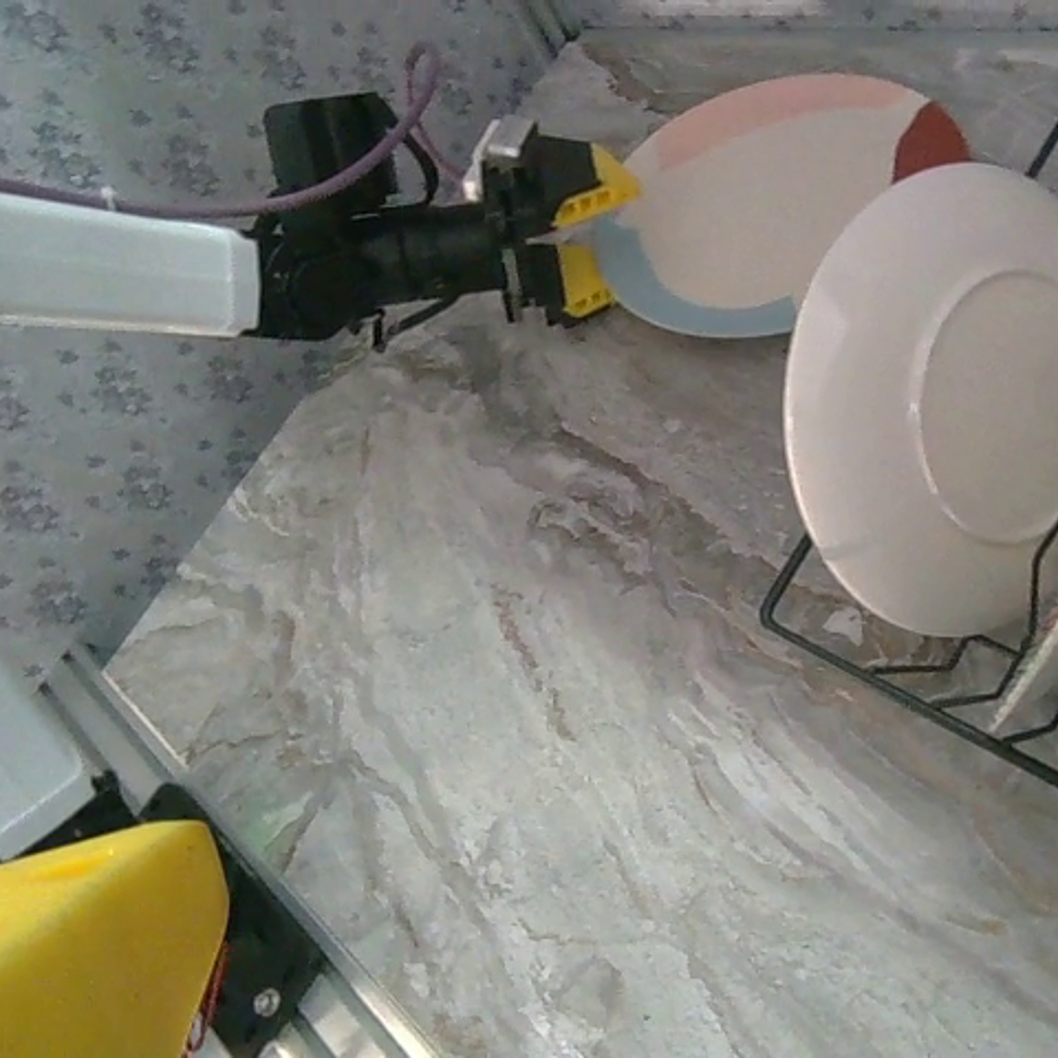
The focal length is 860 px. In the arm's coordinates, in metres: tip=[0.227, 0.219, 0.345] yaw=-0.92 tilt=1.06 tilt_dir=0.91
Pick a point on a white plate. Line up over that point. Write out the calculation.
White plate: at (957, 375)
Going straight down, the gripper lands at: (979, 1004)
Gap right in the image ≈ 0.051 m, ignoring height (the point only appears left of the landing spot because of the viewpoint)
Gap up in the image ≈ 0.206 m
Image right, in the arm's axes = (cos(yaw), sin(yaw)) = (cos(-0.92), sin(-0.92)) = (0.606, -0.796)
Image up, in the arm's axes = (-sin(yaw), cos(yaw)) = (0.796, 0.606)
Move = gap right × image right + gap up × image up = 0.051 × (0.606, -0.796) + 0.206 × (0.796, 0.606) = (0.195, 0.084) m
New position = tip + move = (0.227, 0.219) + (0.195, 0.084) = (0.422, 0.303) m
Distance to move = √(0.195² + 0.084²) = 0.212 m
Lined up already (within 0.02 m)? 0.212 ≥ 0.02, so no
